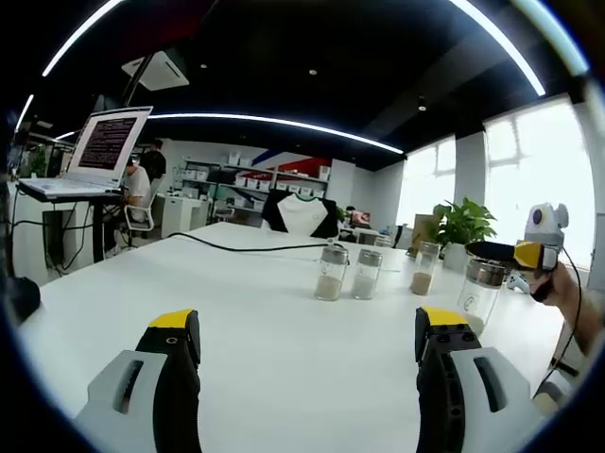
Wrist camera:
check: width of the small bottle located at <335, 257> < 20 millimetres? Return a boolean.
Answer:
false
